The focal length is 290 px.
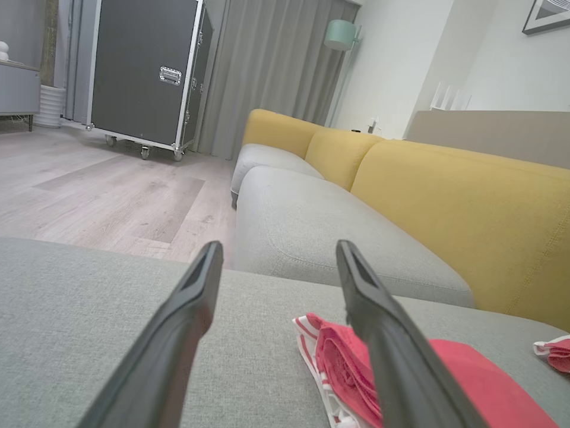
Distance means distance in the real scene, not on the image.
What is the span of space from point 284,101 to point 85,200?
2664 mm

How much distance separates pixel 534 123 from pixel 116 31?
2.568 meters

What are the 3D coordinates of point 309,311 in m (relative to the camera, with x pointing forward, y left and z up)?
(0.344, -0.029, -0.117)

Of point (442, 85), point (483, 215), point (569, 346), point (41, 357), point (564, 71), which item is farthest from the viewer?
point (442, 85)

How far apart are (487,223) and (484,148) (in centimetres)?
62.8

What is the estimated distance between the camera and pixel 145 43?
6.998ft

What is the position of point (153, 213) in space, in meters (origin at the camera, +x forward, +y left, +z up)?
(1.415, 0.651, 0.002)

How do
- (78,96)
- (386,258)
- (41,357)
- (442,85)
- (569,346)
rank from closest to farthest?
(41,357), (569,346), (386,258), (442,85), (78,96)

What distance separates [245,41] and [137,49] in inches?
56.79

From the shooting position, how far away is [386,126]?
6.911ft

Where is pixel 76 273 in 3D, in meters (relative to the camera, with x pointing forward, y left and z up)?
(0.304, 0.228, -0.065)

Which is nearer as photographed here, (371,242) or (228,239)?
(371,242)

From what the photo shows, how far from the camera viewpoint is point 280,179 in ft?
3.956

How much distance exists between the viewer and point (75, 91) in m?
3.048

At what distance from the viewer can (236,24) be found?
3.165m

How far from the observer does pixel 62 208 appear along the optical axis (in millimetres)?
1192

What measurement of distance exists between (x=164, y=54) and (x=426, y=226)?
219.9cm

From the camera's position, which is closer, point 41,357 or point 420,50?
point 41,357

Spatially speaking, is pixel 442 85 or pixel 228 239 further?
pixel 442 85

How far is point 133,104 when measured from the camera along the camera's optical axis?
88.59 inches

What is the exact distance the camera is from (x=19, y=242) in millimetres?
347

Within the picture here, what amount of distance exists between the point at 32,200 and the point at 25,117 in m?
1.905

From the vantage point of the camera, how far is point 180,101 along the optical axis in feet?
7.530
